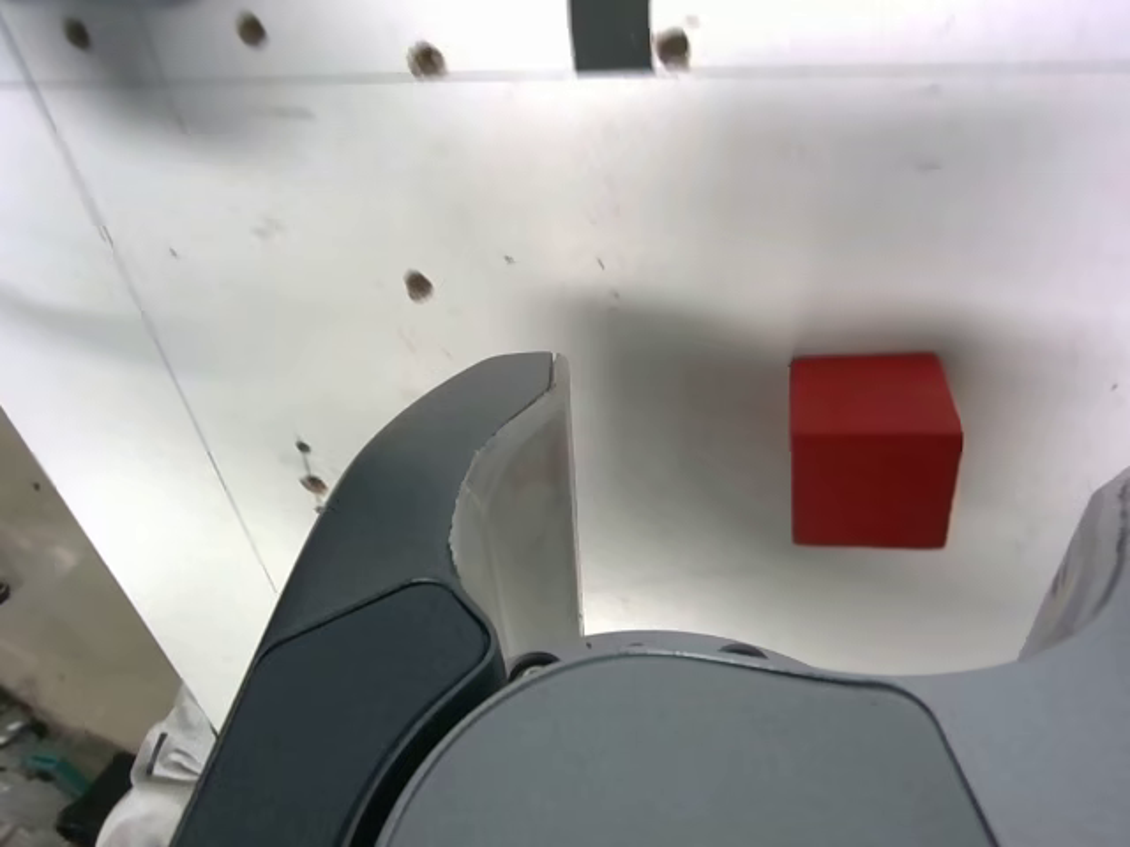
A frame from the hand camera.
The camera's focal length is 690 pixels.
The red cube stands 4.5 centimeters high.
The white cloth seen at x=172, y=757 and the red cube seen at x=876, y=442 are 92.9 centimeters apart.
